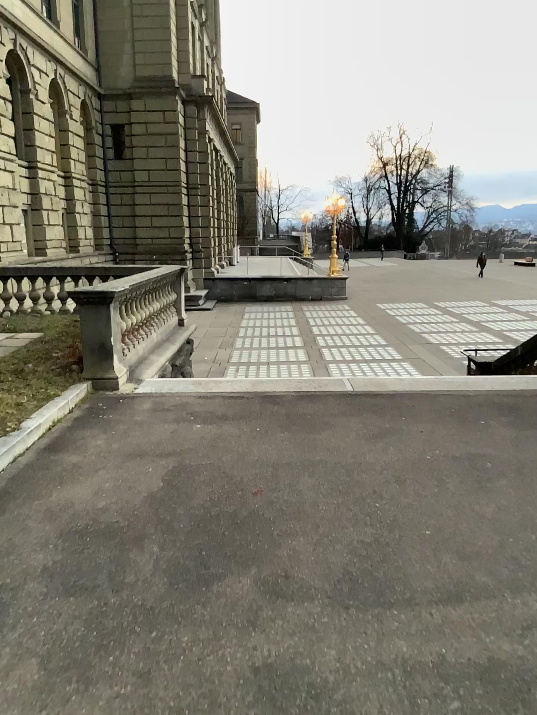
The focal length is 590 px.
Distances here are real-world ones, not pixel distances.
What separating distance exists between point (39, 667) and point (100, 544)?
0.92 meters

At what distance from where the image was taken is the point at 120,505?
356 centimetres

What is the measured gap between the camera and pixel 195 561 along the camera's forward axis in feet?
9.64

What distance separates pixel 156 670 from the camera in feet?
7.18

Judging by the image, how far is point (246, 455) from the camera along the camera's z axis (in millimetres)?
4383

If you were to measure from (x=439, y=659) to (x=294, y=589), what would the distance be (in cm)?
70

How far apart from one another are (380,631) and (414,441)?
7.79ft

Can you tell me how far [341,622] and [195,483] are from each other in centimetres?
163

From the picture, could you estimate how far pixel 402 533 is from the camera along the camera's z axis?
3221mm

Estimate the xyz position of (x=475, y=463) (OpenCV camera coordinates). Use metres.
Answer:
(1.47, 0.80, 4.18)

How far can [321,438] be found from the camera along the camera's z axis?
475 cm

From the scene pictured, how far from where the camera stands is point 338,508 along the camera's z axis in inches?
139

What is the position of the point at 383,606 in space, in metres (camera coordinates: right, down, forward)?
(0.51, 1.12, 2.59)

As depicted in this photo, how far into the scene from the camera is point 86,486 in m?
3.83

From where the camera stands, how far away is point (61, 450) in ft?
14.5

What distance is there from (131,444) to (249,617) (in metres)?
2.32

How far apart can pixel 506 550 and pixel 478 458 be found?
1309 millimetres

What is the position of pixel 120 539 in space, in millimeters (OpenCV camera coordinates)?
(-784, 1011, 3164)
